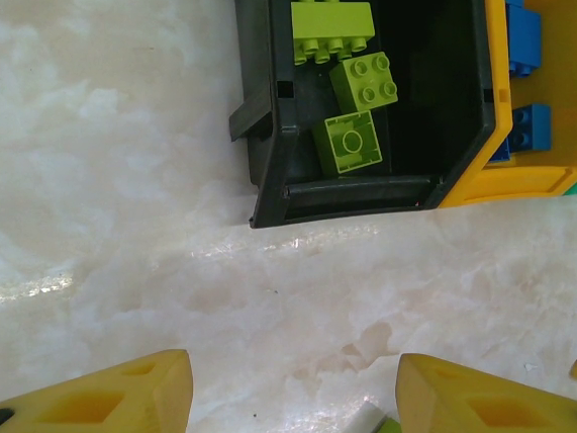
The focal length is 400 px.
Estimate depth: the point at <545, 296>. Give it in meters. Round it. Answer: 0.33
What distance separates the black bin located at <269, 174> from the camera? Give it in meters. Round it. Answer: 0.18
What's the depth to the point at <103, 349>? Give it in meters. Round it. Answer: 0.20
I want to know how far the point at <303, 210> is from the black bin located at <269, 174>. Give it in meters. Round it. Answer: 0.04
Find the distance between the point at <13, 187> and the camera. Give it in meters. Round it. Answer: 0.19
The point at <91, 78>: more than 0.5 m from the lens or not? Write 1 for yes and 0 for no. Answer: 0
